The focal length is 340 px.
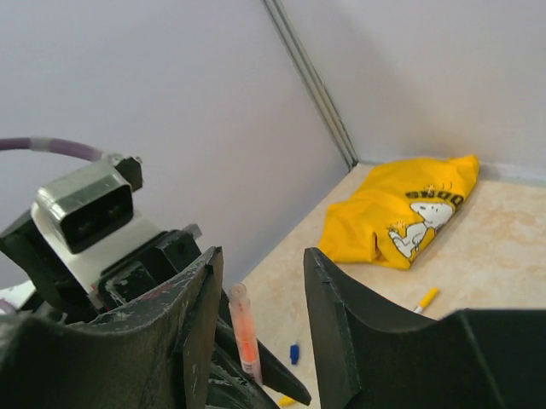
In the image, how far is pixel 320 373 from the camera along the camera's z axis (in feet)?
0.312

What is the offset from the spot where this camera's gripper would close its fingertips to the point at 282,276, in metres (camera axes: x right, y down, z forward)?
(0.026, 0.139, 0.621)

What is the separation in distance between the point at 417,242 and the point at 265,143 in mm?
454

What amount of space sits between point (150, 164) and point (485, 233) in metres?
0.676

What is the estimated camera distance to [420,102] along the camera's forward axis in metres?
0.707

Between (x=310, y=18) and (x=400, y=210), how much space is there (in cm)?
48.9

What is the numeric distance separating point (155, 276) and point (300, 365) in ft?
1.494

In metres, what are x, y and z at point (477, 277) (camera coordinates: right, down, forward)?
(0.325, 0.112, 0.527)

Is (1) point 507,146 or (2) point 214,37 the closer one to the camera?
(1) point 507,146

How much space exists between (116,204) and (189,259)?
0.054 m

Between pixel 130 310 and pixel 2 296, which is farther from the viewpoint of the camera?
pixel 2 296

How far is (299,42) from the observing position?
840 mm

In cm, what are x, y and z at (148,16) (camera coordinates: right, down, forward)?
(-25.8, -39.6, 68.7)

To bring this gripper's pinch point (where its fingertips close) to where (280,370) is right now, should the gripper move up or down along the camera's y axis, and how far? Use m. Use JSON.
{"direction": "down", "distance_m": 0.072}

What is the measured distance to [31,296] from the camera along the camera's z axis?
312 mm

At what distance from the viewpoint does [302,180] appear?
3.111 ft

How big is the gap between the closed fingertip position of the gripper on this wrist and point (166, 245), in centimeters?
8.0

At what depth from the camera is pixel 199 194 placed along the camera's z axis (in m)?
0.806

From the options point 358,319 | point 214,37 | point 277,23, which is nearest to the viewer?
point 358,319

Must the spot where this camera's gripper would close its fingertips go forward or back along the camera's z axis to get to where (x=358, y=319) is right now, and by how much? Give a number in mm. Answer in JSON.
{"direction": "back", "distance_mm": 76}

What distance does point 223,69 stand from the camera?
0.784m

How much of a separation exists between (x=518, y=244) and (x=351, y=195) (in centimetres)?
34.5

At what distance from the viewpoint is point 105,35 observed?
25.81 inches

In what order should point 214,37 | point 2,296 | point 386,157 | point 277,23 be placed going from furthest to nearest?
point 386,157, point 277,23, point 214,37, point 2,296

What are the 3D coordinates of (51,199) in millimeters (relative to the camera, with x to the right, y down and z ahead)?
(-111, -4, 165)

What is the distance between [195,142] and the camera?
0.780 meters

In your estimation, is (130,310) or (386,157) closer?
(130,310)
